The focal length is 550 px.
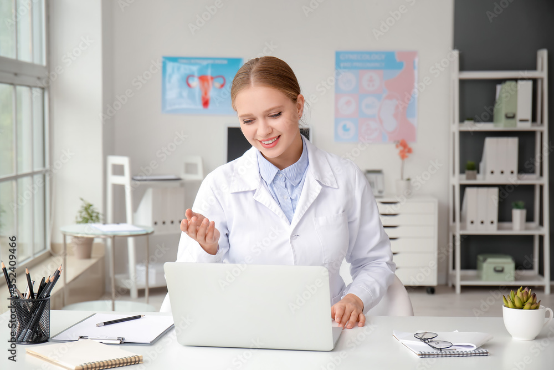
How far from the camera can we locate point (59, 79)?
13.3 feet

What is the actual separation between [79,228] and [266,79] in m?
2.04

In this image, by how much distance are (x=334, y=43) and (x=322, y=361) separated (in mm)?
3681

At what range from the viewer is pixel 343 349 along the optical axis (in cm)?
116

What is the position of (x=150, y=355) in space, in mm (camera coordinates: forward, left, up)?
(1133, 260, -350)

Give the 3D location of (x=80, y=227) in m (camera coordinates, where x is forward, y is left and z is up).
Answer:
(3.20, 1.14, -0.24)

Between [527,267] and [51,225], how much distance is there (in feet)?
12.3

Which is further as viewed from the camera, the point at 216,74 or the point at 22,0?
the point at 216,74

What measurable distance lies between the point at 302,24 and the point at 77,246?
2.42m

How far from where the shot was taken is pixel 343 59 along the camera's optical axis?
14.6 feet

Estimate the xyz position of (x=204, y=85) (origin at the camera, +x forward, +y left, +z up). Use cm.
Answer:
(445, 58, 80)

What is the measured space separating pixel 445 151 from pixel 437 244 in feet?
2.52

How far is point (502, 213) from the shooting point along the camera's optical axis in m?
4.52

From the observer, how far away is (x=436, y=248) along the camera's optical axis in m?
4.22

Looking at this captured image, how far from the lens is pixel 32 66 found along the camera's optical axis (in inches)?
146

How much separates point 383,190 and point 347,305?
122 inches

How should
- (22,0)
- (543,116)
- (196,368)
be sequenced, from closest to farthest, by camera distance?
(196,368) → (22,0) → (543,116)

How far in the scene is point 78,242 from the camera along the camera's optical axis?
396cm

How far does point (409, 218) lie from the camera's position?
4.23 meters

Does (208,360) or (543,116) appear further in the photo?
(543,116)

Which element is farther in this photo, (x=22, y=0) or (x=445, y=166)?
(x=445, y=166)

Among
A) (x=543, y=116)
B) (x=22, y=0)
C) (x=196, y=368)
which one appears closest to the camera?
(x=196, y=368)

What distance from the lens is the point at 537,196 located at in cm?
439
